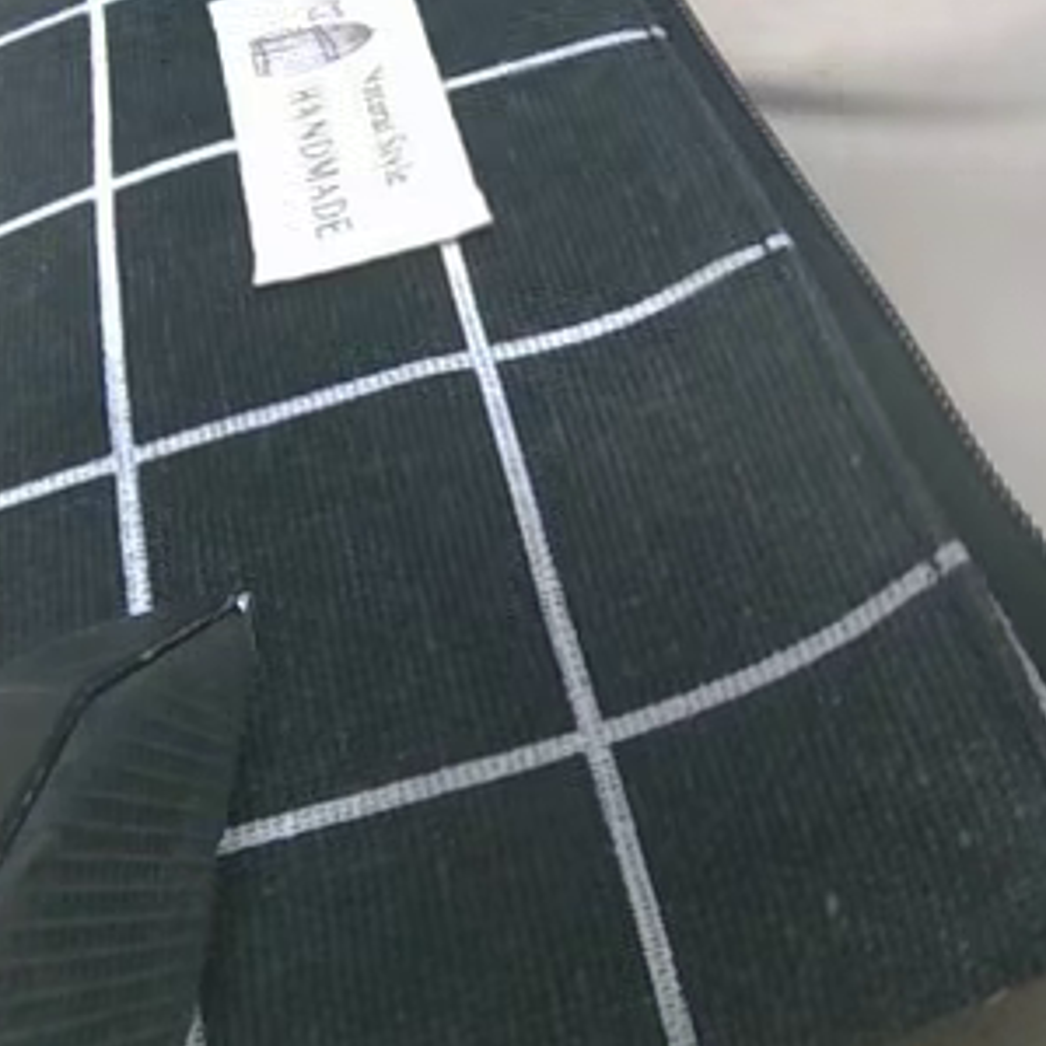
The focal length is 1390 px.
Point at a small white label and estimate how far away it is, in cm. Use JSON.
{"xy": [334, 68], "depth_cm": 15.2}
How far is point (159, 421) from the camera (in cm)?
12.6
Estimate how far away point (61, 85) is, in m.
0.161
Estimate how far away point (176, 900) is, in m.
0.084
